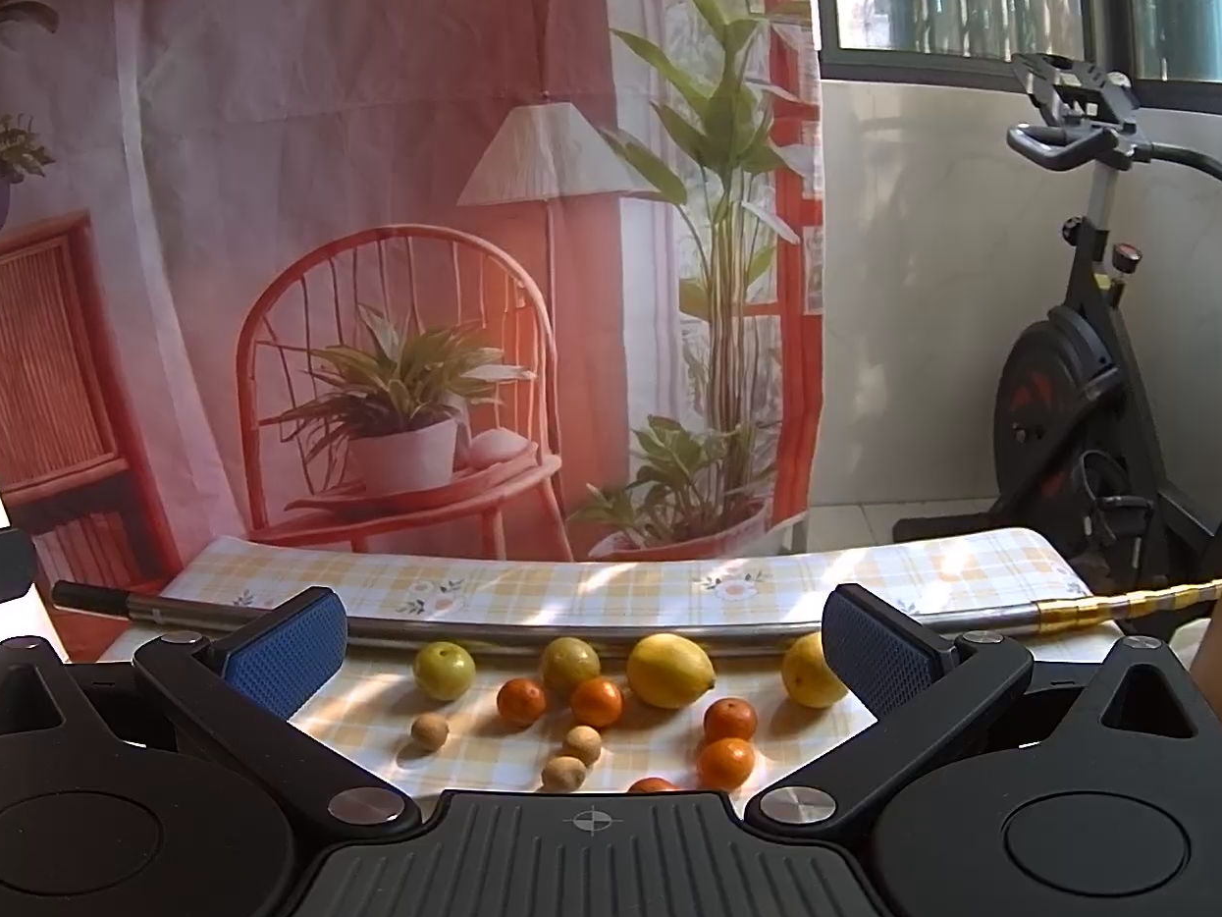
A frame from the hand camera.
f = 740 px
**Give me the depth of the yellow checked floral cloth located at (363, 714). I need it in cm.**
52

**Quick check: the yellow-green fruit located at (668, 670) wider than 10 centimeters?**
Nope

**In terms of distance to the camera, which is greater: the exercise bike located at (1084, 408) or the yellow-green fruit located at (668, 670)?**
exercise bike

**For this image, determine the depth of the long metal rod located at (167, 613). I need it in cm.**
61

